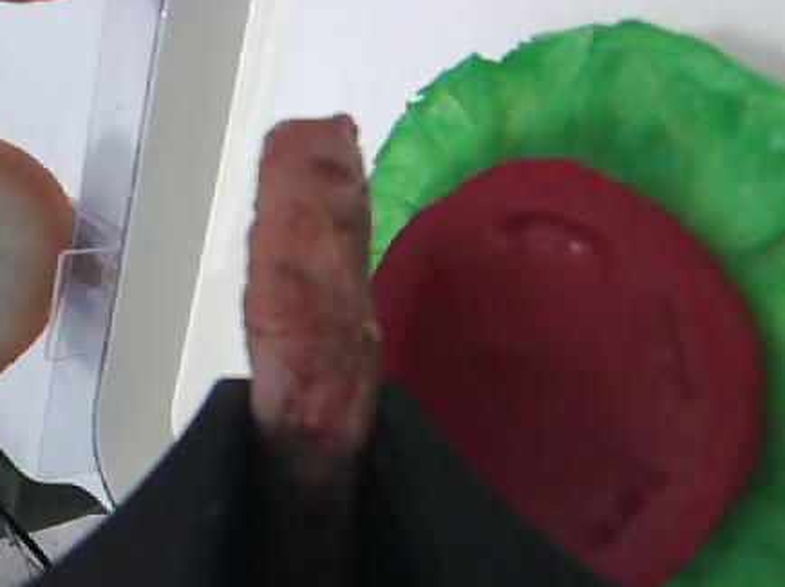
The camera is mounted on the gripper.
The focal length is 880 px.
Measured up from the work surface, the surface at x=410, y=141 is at 2.2 cm.
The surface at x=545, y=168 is 2.9 cm above the work surface.
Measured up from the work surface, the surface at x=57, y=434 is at 2.9 cm.
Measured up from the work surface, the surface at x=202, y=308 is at 0.0 cm.
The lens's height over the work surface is 17.3 cm.
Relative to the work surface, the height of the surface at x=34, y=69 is 0.0 cm.
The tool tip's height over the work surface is 9.1 cm.
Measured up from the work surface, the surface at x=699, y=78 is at 2.2 cm.
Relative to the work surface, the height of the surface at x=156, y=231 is 1.7 cm.
